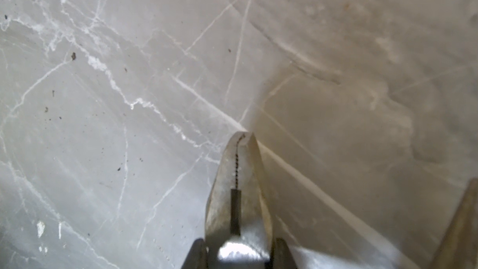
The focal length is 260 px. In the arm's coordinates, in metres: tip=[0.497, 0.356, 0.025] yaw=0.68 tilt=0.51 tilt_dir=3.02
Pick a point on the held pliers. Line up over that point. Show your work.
Held pliers: pixel (236, 212)
Where the gripper would land: (235, 254)
Error right in the picture ≈ 0.005 m
Error up in the picture ≈ 0.022 m
Picture right, in the arm's axes = (cos(yaw), sin(yaw)) = (cos(0.68), sin(0.68)) = (0.778, 0.629)
Picture up, in the arm's axes = (-sin(yaw), cos(yaw)) = (-0.629, 0.778)
Move = error right × picture right + error up × picture up = 0.005 × (0.778, 0.629) + 0.022 × (-0.629, 0.778) = (-0.010, 0.020) m
New position = tip + move = (0.497, 0.356) + (-0.010, 0.020) = (0.487, 0.376) m
Distance to move = √((-0.010)² + 0.020²) = 0.022 m
Lined up already (within 0.02 m)? 0.022 ≥ 0.02, so no
